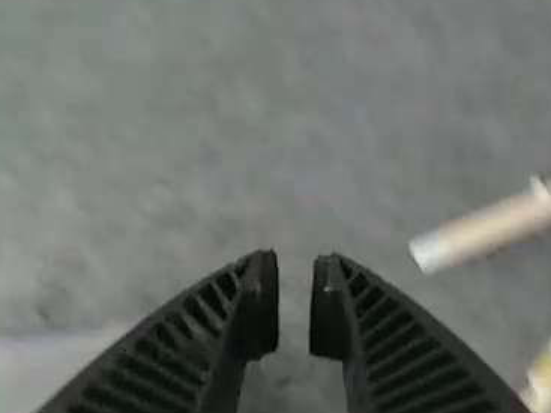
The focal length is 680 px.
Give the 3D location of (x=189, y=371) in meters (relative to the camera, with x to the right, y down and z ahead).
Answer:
(-0.012, 0.023, 0.100)

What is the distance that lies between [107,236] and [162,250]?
0.04 metres

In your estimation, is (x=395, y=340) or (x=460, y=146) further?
(x=460, y=146)

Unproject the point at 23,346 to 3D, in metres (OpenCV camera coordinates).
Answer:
(-0.125, 0.069, 0.360)

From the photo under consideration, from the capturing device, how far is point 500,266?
307 millimetres

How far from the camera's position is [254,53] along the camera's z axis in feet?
1.36

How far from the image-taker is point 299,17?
419mm

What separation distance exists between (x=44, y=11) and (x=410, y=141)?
0.29 meters

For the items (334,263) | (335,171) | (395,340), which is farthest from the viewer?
(335,171)

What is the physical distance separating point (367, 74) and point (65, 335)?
0.21 meters

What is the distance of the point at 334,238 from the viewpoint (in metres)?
0.34

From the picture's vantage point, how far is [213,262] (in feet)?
1.15

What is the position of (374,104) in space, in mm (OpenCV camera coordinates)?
(55, -57, 370)

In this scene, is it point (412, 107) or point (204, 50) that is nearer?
point (412, 107)

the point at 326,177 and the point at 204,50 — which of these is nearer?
the point at 326,177

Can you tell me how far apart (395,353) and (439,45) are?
308 mm

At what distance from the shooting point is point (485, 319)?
29.8 cm

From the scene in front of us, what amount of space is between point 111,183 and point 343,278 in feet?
0.96

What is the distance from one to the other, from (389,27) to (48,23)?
0.797 feet

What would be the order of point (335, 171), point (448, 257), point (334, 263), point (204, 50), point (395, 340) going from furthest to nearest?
point (204, 50)
point (335, 171)
point (448, 257)
point (334, 263)
point (395, 340)

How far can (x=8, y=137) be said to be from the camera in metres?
0.44

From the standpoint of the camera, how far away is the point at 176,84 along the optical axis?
1.374 feet

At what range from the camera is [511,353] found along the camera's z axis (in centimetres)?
28.8
